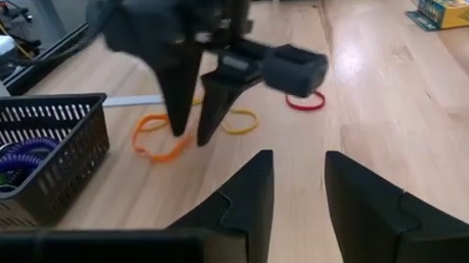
**Question:** What's the sideways direction that gets the gripper in line with the purple coil at pixel (12, 163)?
A. right
B. left
**Answer:** B

**Question:** Looking at this image, if the gripper moves 200 mm forward, will the fingertips travel beyond the purple coil at pixel (12, 163)?
A. Yes
B. No
**Answer:** A

